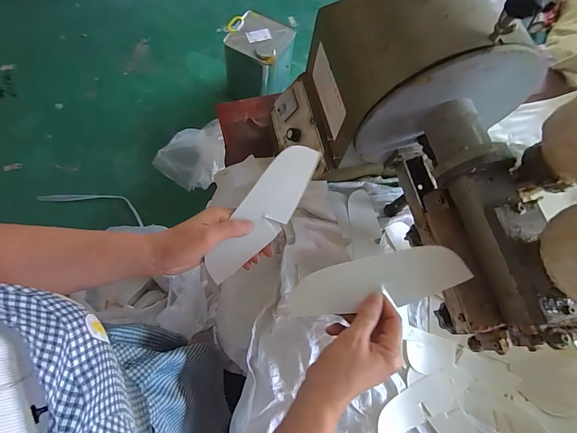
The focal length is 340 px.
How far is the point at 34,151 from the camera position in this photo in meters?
1.402

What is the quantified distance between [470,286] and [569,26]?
214.7 cm

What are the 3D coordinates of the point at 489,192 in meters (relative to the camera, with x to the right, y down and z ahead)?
(0.236, -0.029, 0.421)

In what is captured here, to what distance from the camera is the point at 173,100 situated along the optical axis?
1.542m

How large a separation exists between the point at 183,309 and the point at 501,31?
886 mm

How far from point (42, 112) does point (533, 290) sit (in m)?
1.869

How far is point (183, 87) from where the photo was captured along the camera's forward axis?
1.566m

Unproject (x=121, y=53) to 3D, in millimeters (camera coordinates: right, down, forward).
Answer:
(-840, -814, 1617)

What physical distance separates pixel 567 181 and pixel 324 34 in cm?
37.1

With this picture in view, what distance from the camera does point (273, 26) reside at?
136.6cm

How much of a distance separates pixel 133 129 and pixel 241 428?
1375 mm

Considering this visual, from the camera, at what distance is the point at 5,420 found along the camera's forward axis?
0.177 m

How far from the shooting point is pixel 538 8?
0.329 metres

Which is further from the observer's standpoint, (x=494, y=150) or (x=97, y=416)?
(x=494, y=150)

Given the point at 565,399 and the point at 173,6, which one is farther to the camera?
the point at 173,6

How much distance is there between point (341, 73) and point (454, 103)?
157mm

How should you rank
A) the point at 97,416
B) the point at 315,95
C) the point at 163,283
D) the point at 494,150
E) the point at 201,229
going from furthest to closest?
the point at 163,283 > the point at 315,95 > the point at 494,150 > the point at 201,229 > the point at 97,416

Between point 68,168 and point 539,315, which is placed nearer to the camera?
point 539,315

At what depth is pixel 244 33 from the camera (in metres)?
1.356

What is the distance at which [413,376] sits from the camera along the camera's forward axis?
583mm

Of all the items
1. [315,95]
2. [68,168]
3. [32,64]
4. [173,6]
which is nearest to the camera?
[315,95]

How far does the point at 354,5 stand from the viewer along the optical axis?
460 mm

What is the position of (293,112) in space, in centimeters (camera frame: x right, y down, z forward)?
(0.7, -20.1, 65.6)
